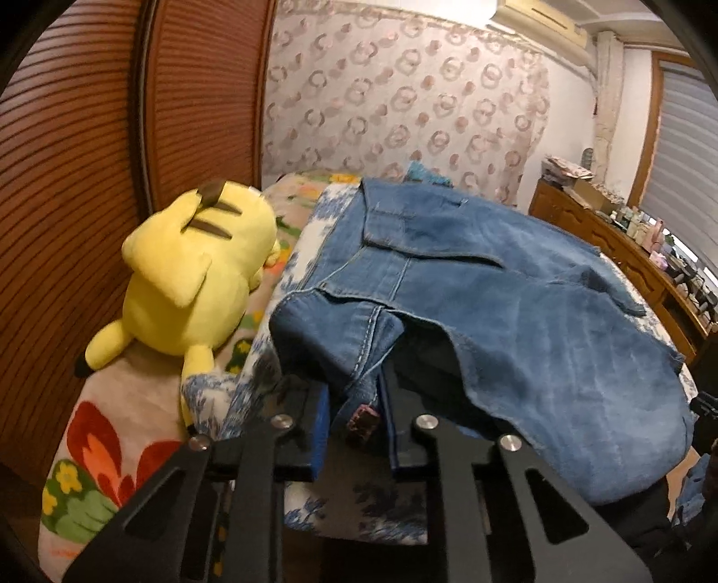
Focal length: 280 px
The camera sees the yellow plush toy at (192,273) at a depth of 0.344 meters.
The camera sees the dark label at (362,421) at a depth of 0.093 meters.
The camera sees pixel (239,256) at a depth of 0.482 meters.
